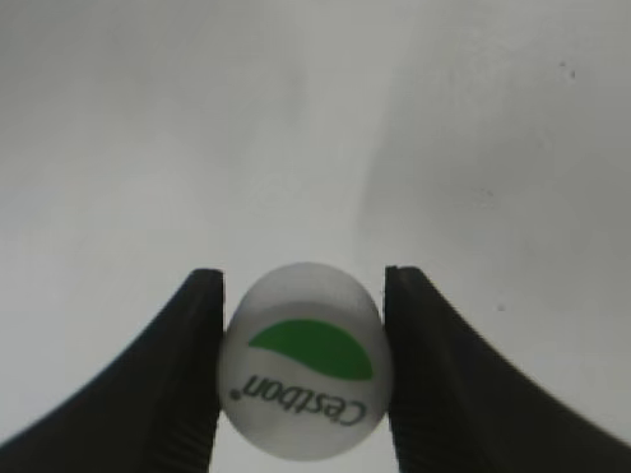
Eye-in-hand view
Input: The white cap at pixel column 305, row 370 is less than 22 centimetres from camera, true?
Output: yes
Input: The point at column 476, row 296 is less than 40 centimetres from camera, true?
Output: yes
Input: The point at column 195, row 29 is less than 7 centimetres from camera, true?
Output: no
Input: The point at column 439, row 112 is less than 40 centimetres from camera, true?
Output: yes
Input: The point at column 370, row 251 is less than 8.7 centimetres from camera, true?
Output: no
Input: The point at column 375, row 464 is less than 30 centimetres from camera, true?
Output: yes
